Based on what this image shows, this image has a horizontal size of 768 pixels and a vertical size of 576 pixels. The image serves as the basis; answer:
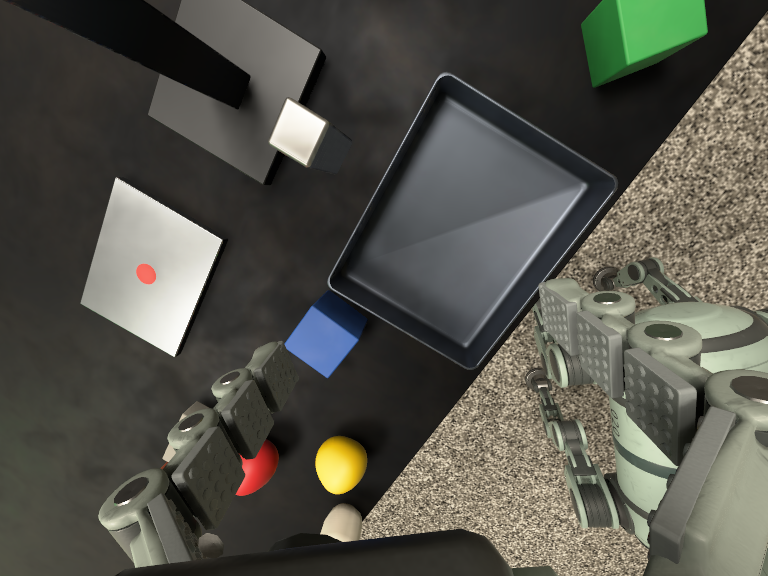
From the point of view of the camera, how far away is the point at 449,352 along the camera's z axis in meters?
0.344

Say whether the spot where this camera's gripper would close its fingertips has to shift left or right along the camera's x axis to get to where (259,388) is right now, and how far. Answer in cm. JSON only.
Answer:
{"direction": "left", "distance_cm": 6.3}

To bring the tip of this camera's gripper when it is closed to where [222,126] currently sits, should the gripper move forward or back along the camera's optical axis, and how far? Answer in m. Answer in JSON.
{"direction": "forward", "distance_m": 0.181}

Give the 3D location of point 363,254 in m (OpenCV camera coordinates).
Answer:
(-0.023, -0.038, 0.363)

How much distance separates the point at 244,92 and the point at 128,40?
0.128m

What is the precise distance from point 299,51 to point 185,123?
0.457 ft

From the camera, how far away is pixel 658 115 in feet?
0.978

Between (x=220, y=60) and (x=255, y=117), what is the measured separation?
58 millimetres

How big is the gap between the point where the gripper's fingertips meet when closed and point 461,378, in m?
0.275

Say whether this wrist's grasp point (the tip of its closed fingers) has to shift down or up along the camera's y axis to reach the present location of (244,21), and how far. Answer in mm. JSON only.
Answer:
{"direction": "up", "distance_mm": 270}

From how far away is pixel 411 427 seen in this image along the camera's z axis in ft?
1.382

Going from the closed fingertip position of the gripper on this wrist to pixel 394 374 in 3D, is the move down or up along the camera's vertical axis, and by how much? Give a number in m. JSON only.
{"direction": "down", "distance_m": 0.087}

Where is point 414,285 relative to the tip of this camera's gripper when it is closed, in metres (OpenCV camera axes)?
(0.023, -0.024, 0.218)

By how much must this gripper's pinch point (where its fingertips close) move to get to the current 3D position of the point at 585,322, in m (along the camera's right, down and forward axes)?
(0.052, -0.010, -0.046)

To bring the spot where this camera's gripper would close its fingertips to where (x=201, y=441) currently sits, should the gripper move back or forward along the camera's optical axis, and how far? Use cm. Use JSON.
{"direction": "back", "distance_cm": 5.1}

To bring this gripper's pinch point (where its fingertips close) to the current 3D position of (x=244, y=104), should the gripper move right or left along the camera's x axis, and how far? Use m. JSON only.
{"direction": "left", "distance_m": 0.151}

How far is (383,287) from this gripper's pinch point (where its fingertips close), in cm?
22.5

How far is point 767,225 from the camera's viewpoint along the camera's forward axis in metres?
1.026

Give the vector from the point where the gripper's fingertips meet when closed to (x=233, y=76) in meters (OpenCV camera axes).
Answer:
(-0.148, -0.213, 0.145)

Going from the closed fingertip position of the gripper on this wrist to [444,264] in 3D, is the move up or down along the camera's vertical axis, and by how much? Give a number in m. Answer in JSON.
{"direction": "up", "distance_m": 0.047}
